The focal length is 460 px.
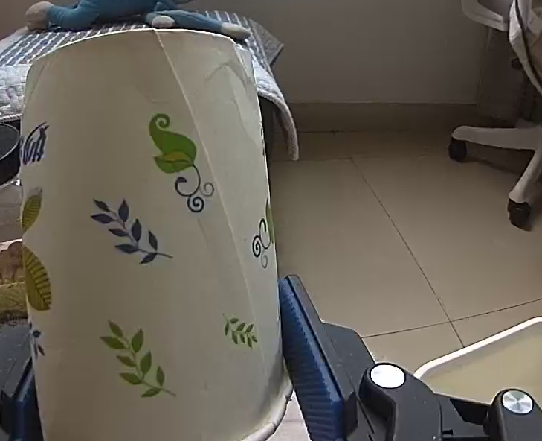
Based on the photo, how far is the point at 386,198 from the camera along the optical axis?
1.070 metres

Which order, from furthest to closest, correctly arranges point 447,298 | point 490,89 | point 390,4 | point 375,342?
point 490,89, point 390,4, point 447,298, point 375,342

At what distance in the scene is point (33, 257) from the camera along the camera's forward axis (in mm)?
78

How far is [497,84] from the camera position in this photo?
1.304 m

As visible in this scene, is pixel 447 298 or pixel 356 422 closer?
pixel 356 422

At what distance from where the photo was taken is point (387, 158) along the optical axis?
1230mm

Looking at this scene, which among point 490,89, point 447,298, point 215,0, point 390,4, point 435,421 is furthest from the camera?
point 490,89

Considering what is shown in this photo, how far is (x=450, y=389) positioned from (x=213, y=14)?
81.8cm

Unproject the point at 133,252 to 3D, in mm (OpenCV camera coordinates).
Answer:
(-23, 6, 77)

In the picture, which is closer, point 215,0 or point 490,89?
point 215,0

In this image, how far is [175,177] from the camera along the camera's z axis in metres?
0.080

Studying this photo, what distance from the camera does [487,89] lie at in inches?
52.72

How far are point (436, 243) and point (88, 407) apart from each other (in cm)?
95.0

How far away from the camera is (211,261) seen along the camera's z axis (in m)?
0.084

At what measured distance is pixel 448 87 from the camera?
1.357 metres

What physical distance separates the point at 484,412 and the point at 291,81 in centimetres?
124.5

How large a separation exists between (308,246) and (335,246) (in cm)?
5.6

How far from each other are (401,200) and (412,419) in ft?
3.411

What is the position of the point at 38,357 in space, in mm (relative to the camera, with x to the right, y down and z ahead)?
(-42, 27, 75)

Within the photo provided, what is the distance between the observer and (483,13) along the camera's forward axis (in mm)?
1001

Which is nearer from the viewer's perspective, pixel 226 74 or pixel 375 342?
pixel 226 74

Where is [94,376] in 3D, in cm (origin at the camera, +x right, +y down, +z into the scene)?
(-2.9, 2.8, 7.3)

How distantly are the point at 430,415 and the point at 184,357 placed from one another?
1.80 inches
